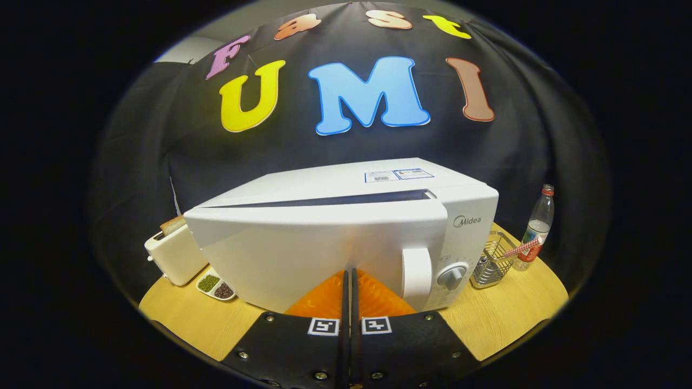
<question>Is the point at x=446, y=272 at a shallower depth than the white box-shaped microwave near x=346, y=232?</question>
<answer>No.</answer>
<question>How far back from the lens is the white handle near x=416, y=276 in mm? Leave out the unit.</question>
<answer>105</answer>
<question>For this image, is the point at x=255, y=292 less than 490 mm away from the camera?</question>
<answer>Yes.</answer>
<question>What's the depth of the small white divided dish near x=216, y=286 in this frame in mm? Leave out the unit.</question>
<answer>290</answer>
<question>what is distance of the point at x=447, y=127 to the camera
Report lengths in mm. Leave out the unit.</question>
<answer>419</answer>
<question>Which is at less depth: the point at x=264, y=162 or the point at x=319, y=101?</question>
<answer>point at x=319, y=101</answer>
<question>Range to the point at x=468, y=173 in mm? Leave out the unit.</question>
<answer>453</answer>
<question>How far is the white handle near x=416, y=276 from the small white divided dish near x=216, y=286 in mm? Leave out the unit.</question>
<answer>459</answer>
